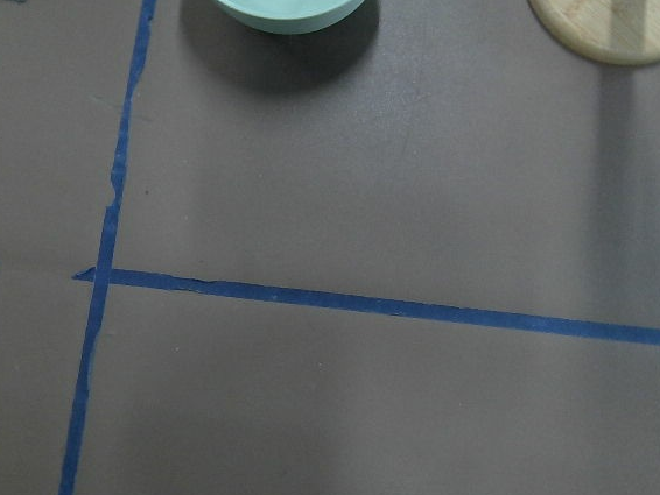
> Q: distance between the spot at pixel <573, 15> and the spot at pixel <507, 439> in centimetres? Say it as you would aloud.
twenty-eight centimetres
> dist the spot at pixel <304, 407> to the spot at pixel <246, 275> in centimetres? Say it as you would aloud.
nine centimetres
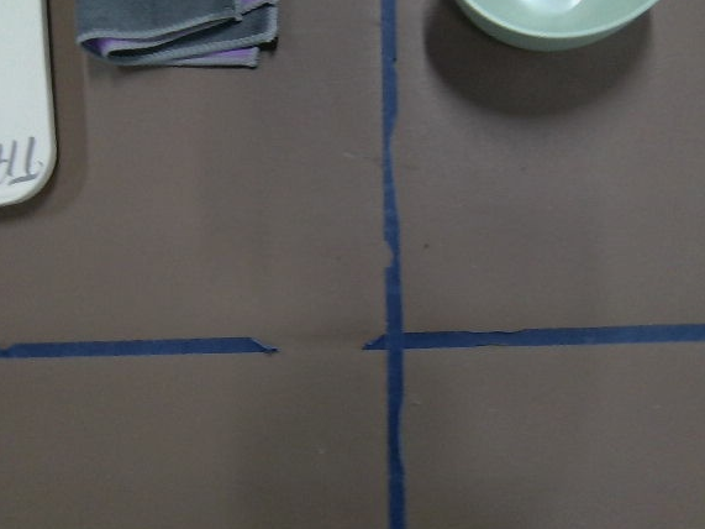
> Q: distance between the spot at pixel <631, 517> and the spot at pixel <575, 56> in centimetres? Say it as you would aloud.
twenty-seven centimetres
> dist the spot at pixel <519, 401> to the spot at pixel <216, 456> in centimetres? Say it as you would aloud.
nineteen centimetres
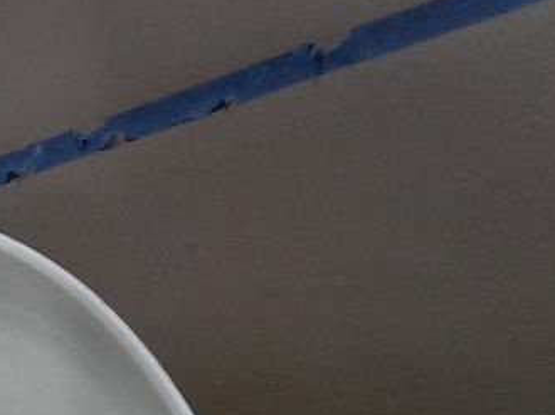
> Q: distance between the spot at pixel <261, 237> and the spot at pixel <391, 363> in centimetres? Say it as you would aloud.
five centimetres
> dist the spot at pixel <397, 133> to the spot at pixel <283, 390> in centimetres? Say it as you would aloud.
eight centimetres
